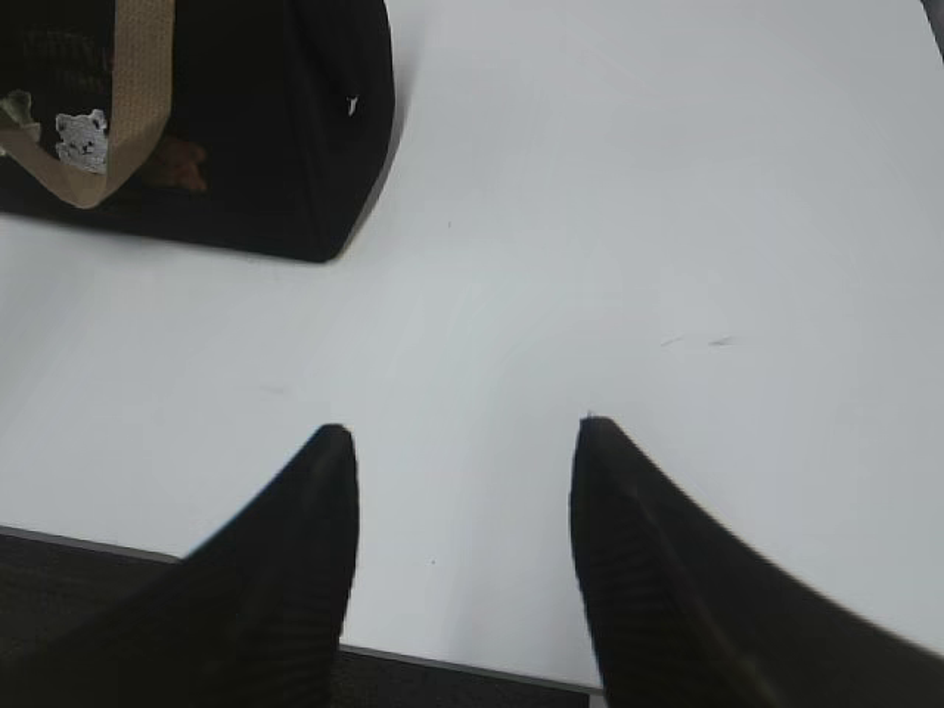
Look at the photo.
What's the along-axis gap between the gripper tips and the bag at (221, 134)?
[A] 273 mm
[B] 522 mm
[A] 273 mm
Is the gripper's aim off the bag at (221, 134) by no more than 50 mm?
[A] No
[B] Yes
[A] No
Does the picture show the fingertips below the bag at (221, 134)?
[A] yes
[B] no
[A] yes
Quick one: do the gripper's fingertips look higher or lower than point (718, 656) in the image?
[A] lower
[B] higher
[B] higher
